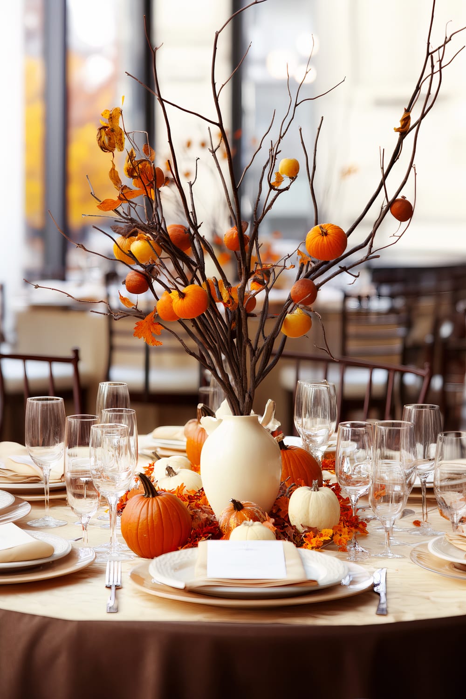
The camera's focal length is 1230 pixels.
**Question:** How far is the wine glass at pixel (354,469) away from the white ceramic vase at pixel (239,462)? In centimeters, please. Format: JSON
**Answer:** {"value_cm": 17.5}

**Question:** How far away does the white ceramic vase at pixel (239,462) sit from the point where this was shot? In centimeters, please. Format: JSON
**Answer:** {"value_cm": 186.5}

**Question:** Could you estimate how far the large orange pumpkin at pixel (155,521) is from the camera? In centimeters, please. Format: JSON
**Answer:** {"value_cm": 177.3}

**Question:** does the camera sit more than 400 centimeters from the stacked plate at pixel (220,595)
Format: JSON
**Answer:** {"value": false}

